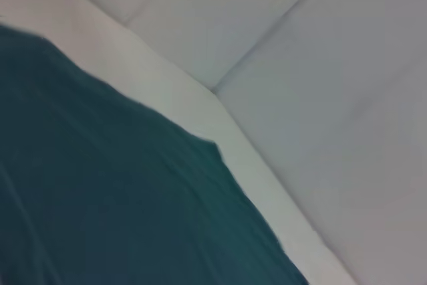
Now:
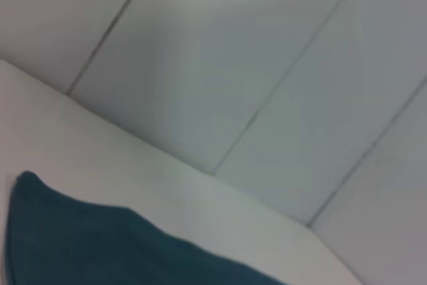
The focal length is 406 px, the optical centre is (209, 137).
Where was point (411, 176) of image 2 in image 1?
[305, 50]
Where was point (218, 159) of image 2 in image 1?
[133, 8]
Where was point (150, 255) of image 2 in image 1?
[64, 77]
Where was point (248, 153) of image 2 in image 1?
[163, 7]
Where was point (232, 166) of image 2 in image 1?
[146, 17]
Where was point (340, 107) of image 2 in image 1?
out of view
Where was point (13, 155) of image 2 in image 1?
out of view
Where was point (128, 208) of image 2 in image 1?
[41, 33]
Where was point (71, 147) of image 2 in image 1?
out of view
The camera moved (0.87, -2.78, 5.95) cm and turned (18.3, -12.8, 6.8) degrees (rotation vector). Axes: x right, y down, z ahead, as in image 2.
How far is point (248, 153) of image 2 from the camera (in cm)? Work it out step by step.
In image 1: (163, 7)
Lens distortion: small
Corrected for the turn = (163, 7) rotated by (-18.3, 12.8, -6.8) degrees = (248, 142)
Disparity in y = 142 − 153 = -11 px
Pixels from centre = 142 − 137 = 5 px
Depth = (focal length × move down − pixels from centre × move ahead) ÷ disparity = (406 × (-2.78) − 5 × 5.95) ÷ (-11) = (-1128.68 − 29.75) ÷ (-11) = -1158.43 ÷ (-11) = 105.3 cm
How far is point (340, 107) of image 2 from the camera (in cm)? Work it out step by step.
In image 1: out of view, so can't triangulate
Depth ≈ 108.1 cm
